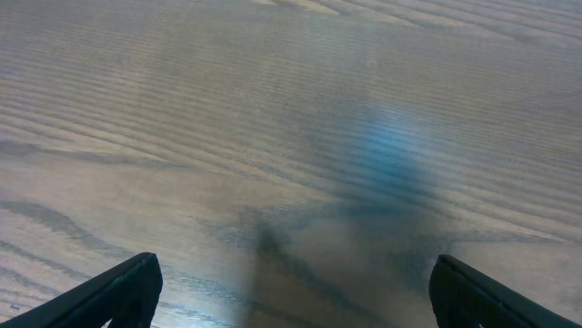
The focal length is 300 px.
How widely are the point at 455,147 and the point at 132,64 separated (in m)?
0.270

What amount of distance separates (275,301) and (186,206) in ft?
0.276

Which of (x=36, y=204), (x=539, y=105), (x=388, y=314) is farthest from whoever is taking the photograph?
(x=539, y=105)

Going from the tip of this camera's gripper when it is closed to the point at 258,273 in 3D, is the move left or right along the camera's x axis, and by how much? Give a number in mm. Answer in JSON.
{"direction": "left", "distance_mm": 20}

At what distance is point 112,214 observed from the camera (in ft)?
0.641

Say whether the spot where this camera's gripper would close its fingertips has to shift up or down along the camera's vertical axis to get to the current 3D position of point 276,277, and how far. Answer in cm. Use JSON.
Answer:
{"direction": "down", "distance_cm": 3.4}

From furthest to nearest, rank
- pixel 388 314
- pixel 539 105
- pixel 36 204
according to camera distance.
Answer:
pixel 539 105
pixel 36 204
pixel 388 314

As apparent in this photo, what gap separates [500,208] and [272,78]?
19.1 centimetres

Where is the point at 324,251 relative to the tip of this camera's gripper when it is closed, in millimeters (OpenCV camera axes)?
(20, 21, 89)

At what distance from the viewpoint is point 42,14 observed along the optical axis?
0.281 m

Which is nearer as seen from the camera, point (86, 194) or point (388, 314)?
point (388, 314)

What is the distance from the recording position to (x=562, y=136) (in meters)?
0.219

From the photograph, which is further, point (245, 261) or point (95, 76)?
point (95, 76)

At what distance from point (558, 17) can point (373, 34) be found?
17.8 centimetres

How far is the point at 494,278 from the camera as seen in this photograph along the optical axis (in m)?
0.177

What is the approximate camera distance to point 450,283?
3.31 inches

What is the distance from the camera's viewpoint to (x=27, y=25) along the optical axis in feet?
0.899

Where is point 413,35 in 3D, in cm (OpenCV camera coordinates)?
(10.9, -11.7, 26.6)

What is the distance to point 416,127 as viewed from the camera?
223 millimetres

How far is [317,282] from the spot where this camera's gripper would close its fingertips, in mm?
91

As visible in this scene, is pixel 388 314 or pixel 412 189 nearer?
pixel 388 314

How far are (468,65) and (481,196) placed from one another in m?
0.120

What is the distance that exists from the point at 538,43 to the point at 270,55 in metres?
0.239

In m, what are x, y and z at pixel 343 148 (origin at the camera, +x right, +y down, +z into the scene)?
(0.037, -0.012, 0.216)

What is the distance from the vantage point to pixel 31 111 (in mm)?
232

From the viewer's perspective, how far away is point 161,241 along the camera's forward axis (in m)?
0.188

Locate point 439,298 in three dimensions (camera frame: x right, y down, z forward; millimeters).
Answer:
(45, 41, 90)
